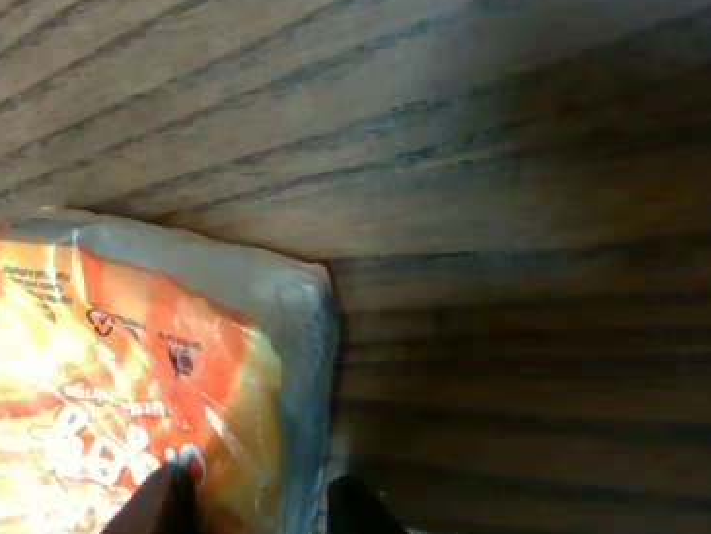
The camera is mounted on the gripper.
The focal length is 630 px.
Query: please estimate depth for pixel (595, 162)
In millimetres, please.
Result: About 78 mm
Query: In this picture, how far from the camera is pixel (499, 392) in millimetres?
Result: About 89 mm
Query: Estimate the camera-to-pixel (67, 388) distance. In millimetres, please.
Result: About 92 mm
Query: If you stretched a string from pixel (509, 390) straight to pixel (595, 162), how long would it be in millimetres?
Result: About 31 mm
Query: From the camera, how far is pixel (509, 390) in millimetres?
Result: About 88 mm
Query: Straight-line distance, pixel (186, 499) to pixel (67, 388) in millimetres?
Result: About 25 mm
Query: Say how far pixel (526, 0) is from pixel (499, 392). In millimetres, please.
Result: About 49 mm
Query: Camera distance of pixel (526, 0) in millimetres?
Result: About 77 mm
